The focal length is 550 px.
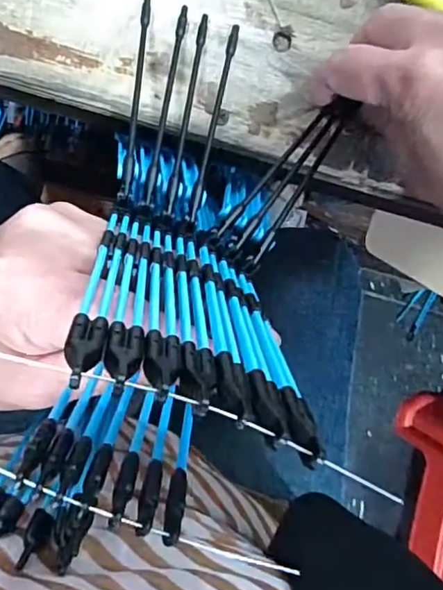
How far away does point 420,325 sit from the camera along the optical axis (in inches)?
46.44

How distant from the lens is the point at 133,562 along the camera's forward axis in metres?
0.201

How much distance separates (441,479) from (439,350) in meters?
0.257

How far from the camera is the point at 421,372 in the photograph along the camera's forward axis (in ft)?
3.964

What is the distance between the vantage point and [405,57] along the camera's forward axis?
0.206m

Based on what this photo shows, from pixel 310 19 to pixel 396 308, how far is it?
0.955 metres

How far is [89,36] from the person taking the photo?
0.807ft

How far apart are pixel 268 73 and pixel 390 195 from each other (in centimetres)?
8.7

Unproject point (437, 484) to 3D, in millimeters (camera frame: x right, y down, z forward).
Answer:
(369, 322, 1059)

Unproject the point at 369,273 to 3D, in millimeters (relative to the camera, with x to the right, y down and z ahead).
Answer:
(286, -48, 1135)

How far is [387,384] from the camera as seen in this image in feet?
3.821

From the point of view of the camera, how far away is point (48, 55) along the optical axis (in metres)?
0.241

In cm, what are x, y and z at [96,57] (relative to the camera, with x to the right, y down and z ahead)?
(-5.9, -11.3, 24.8)

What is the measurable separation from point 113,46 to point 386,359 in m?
1.048

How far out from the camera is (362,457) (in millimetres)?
1193

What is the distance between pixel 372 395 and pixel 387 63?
1026mm

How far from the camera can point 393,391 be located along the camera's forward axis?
1168 millimetres
